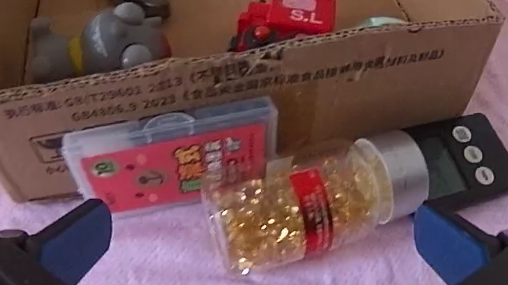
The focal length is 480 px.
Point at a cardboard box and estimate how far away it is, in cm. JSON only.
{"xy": [352, 81], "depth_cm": 20.6}
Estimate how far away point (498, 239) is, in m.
0.097
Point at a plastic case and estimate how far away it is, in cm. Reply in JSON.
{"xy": [141, 165], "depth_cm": 19.1}
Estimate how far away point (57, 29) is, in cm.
27.8
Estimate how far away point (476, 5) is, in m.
0.226
